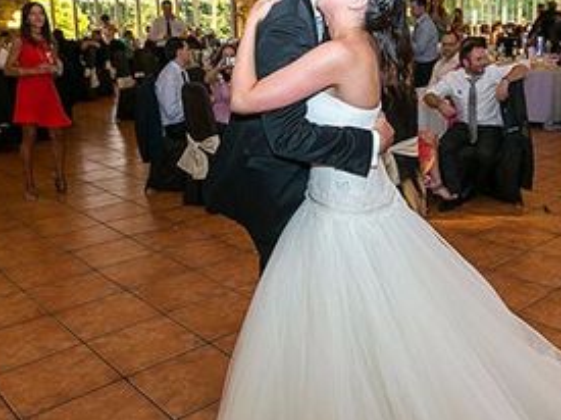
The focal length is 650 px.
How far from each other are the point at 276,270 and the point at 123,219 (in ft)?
10.8

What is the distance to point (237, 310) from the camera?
3286mm

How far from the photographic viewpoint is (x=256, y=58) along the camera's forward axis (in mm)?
1527

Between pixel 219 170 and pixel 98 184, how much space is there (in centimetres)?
434

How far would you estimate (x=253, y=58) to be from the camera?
1.53m

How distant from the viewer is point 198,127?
466 cm

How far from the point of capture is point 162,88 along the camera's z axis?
16.6 feet

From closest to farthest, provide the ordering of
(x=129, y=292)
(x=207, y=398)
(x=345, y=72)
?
(x=345, y=72), (x=207, y=398), (x=129, y=292)

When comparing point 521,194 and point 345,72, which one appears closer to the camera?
point 345,72

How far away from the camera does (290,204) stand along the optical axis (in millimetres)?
1832

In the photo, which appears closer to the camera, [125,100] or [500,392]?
[500,392]

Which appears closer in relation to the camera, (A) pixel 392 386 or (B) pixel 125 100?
(A) pixel 392 386

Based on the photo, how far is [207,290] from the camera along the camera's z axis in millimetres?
3545

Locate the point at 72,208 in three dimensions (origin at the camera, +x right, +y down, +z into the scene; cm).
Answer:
(-159, -3, 518)

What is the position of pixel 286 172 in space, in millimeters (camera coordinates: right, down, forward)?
(22, -110, 1784)

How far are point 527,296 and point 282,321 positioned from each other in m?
1.98

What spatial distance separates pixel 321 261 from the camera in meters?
1.71

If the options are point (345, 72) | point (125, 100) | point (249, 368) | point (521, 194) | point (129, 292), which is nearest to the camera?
point (345, 72)

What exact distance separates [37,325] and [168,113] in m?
2.27

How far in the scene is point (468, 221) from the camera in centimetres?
449

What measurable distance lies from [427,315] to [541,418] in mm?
541

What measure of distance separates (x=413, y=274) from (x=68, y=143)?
701cm

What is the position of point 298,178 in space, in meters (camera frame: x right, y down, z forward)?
(0.06, -0.09, 1.81)
